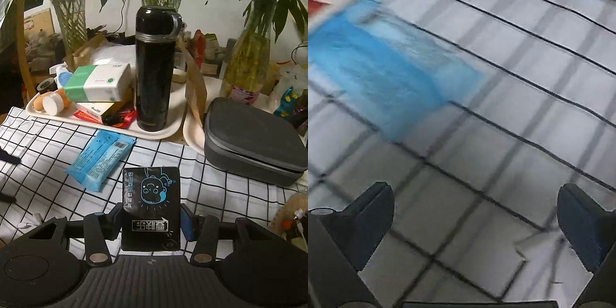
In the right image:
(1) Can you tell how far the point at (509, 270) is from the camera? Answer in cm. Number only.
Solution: 20.6
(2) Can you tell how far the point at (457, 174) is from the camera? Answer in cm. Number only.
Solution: 23.6
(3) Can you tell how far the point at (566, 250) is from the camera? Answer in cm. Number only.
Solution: 21.2
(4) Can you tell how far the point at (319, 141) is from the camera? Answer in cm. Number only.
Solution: 24.3
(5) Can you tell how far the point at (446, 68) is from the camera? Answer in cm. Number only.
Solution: 26.4
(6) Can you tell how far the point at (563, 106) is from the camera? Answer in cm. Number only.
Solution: 26.8
